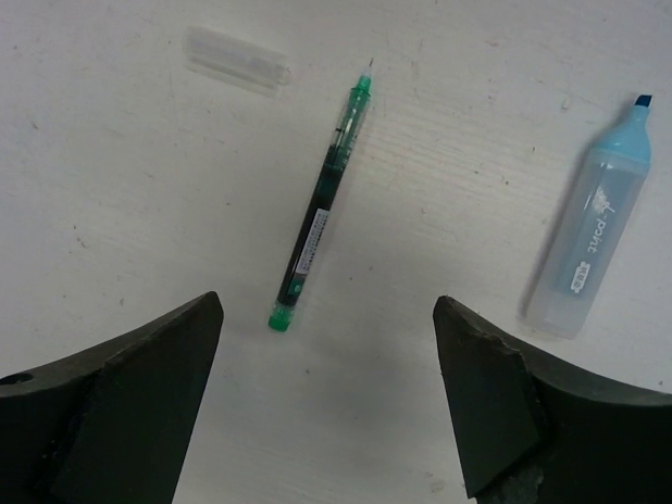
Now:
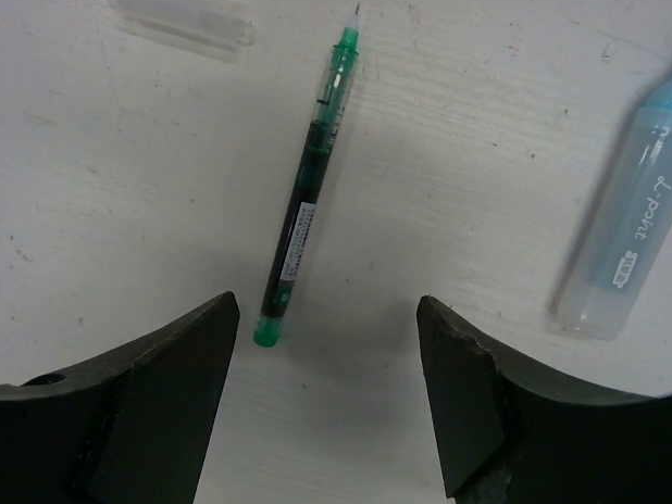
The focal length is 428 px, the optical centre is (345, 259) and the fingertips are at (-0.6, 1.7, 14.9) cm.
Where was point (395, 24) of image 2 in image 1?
[400, 75]
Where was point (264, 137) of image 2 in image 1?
[291, 156]
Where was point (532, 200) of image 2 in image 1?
[506, 219]
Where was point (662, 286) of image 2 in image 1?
[616, 297]
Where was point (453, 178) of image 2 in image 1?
[442, 198]
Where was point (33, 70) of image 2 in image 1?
[113, 94]
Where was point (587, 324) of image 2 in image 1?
[552, 324]
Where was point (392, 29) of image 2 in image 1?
[397, 79]
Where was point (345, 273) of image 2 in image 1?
[349, 272]
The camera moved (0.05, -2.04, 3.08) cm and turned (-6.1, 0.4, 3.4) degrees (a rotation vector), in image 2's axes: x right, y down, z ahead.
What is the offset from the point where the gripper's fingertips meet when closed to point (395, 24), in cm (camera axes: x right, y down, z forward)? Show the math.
Match in image 1: (400, 75)
Lens distortion: small
With the camera's turn undone = (400, 75) rotated by (6.1, -0.4, -3.4) degrees = (387, 15)
Shift in y = 15 - 24 = -9 px, too small to triangulate
Depth by eye ≈ 13.9 cm
Right of the camera = (x - centre x) × depth / focal length = (395 - 345) × 13.9 / 428 = 1.6 cm
Down from the camera = (y - centre y) × depth / focal length = (24 - 259) × 13.9 / 428 = -7.6 cm
From the fingertips = (right, down, depth) - fingertips = (1.6, -7.6, 13.9) - (-0.6, 1.7, 14.9) = (2.2, -9.3, -1.0) cm
Would the fingertips close on that exact spot? no
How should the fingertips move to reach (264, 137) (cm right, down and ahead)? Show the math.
Match in image 1: (291, 156)
Lens distortion: small
With the camera's turn undone = (291, 156) rotated by (6.1, -0.4, -3.4) degrees = (279, 110)
Shift in y = 110 - 137 = -27 px
Pixels from centre = 110 - 259 = -149 px
Depth = (focal length × move down - pixels from centre × move ahead) / shift = (428 × (-2.04) - (-149) × 3.08) / (-27) = (-873.12 - (-458.92)) / (-27) = -414.2 / (-27) = 15.3 cm
Right of the camera = (x - centre x) × depth / focal length = (264 - 345) × 15.3 / 428 = -2.9 cm
Down from the camera = (y - centre y) × depth / focal length = (137 - 259) × 15.3 / 428 = -4.4 cm
From the fingertips = (right, down, depth) - fingertips = (-2.9, -4.4, 15.3) - (-0.6, 1.7, 14.9) = (-2.3, -6.1, 0.4) cm
Would the fingertips close on that exact spot? no
